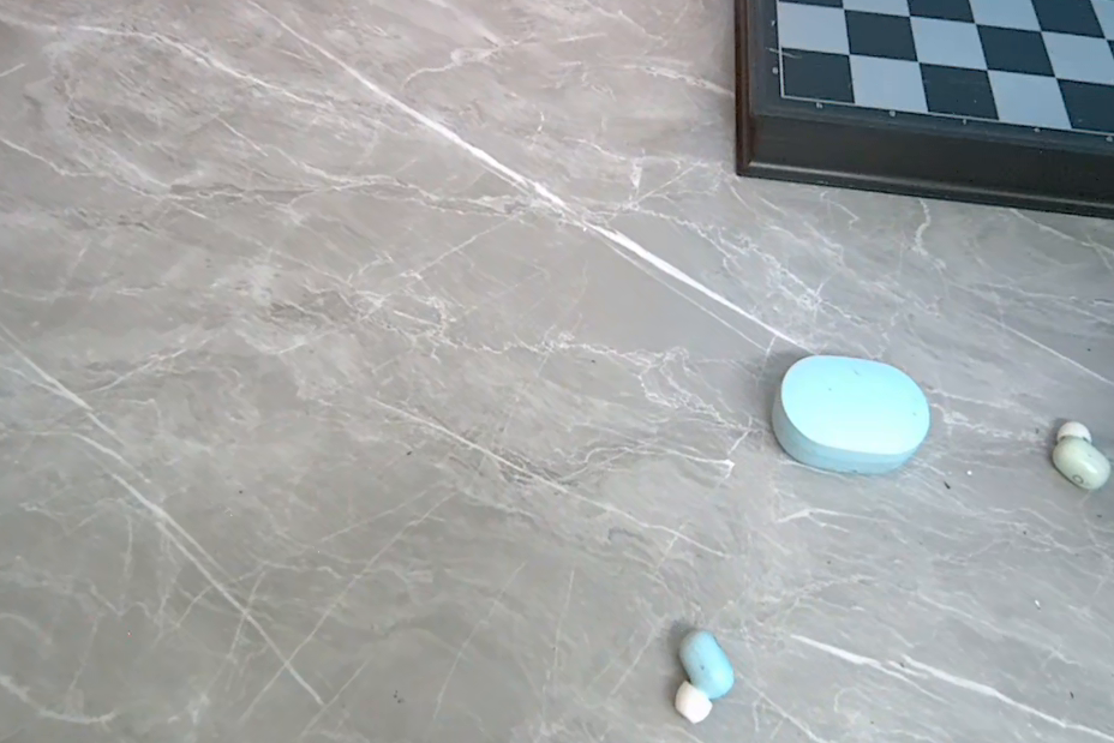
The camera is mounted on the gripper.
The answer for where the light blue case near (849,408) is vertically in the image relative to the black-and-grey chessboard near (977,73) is down.
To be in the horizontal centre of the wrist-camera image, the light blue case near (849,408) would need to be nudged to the left.
